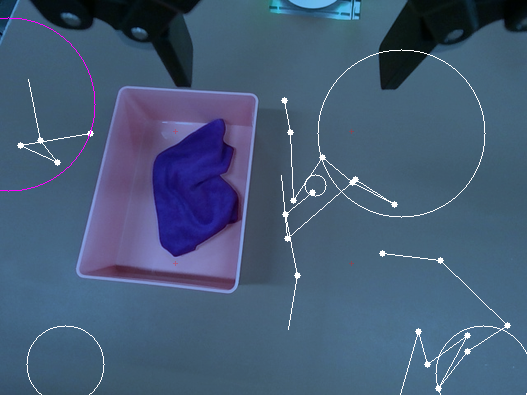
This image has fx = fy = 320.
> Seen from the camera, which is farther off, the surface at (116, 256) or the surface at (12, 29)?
the surface at (12, 29)
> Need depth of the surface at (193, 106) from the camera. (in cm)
57.2 cm
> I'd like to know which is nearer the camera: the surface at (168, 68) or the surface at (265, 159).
the surface at (168, 68)
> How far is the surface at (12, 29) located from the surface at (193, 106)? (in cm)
49.3 cm
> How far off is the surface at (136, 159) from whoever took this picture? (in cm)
60.8 cm
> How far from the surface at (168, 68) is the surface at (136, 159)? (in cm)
52.0 cm
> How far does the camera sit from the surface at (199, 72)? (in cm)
65.8 cm
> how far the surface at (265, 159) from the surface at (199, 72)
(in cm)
23.6 cm
